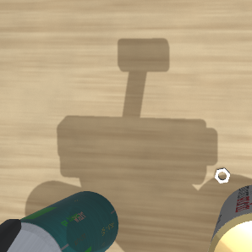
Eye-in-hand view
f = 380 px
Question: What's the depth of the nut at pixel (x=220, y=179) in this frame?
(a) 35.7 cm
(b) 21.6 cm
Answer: (a) 35.7 cm

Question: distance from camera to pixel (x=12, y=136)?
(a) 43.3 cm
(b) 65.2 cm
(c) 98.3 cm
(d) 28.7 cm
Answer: (a) 43.3 cm

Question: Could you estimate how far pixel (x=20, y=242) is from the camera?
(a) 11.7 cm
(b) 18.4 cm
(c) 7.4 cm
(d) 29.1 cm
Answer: (d) 29.1 cm

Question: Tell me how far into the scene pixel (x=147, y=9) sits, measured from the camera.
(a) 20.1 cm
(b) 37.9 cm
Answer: (b) 37.9 cm

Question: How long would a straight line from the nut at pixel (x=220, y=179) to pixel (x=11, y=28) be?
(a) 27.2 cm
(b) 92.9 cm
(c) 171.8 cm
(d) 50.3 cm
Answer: (a) 27.2 cm

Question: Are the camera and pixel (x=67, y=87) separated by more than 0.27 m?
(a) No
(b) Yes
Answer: (b) Yes

